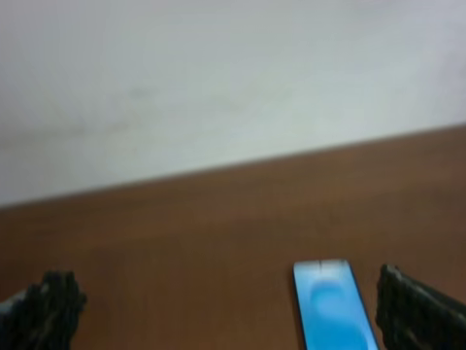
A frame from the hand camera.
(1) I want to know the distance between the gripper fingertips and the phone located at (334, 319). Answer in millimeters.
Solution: Approx. 316 mm.
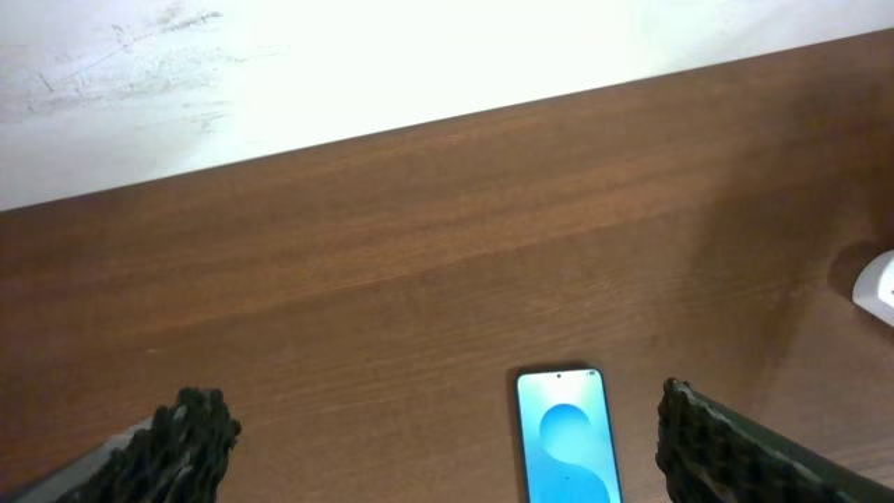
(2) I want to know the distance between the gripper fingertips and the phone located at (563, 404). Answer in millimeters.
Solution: Approx. 315 mm.
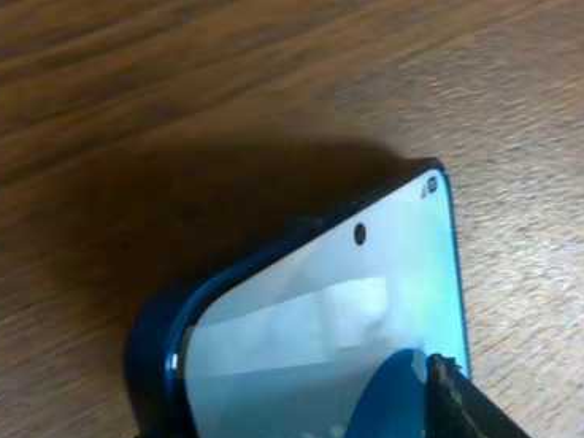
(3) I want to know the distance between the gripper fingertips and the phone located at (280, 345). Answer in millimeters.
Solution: Approx. 31 mm.
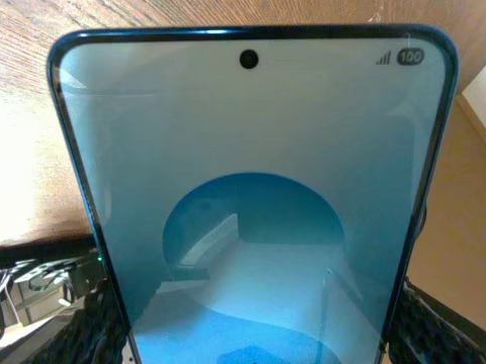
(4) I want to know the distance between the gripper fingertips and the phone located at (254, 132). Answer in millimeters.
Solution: Approx. 52 mm.
